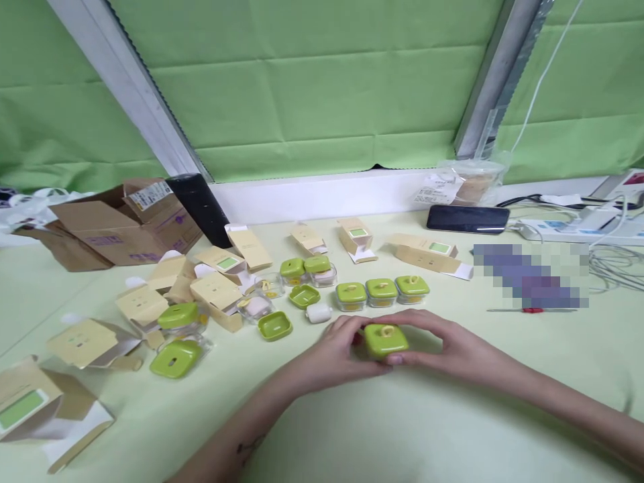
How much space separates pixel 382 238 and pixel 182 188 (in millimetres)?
435

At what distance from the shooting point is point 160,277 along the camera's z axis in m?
0.386

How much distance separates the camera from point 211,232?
0.477m

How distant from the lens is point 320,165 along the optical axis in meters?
0.615

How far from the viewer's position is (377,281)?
1.103ft

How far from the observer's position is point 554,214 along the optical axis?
568mm

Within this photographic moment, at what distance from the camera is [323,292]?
0.377m

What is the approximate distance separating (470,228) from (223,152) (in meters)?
0.659

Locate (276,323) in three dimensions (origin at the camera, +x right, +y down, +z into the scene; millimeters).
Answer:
(-69, 167, 331)

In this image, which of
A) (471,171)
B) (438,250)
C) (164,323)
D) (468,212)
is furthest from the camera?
(468,212)

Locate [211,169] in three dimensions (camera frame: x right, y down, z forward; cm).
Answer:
(-30.9, -26.7, 60.0)

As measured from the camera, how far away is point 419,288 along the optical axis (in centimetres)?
32.8

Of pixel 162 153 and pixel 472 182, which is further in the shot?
pixel 162 153

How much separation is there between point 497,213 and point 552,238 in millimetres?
118

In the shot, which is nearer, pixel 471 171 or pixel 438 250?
pixel 438 250

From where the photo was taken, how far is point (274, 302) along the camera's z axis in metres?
0.367

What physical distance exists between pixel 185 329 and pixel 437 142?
78.1 cm

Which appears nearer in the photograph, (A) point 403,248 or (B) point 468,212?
(A) point 403,248

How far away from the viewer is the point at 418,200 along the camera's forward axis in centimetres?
50.1

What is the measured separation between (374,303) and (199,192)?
16.50 inches

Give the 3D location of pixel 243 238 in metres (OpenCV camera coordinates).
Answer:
(-0.164, -0.010, 0.454)

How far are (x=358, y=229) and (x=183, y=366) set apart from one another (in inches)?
15.89

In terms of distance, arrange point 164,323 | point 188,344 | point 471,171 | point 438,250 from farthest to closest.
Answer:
point 471,171 > point 438,250 > point 164,323 > point 188,344
